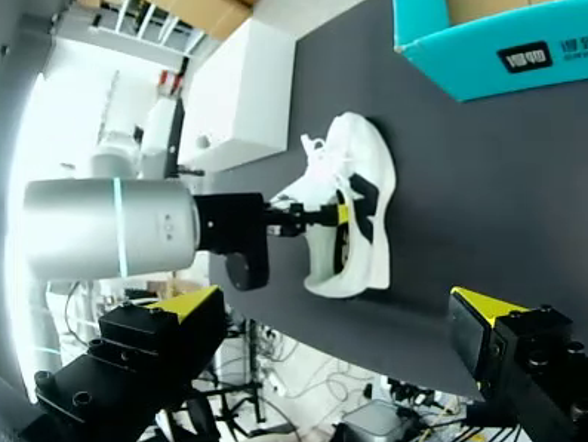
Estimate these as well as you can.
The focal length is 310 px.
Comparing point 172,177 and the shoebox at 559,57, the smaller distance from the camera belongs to the shoebox at 559,57.
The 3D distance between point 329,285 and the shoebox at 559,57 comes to 40.4 centimetres.
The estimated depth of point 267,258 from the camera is 35.1 centimetres.
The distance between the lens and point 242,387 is 201.2 centimetres.
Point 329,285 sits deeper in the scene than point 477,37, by 20.3 centimetres.
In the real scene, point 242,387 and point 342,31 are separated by 220.7 centimetres, point to point.
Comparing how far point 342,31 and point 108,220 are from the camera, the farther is point 342,31.
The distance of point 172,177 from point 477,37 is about 172.4 centimetres.
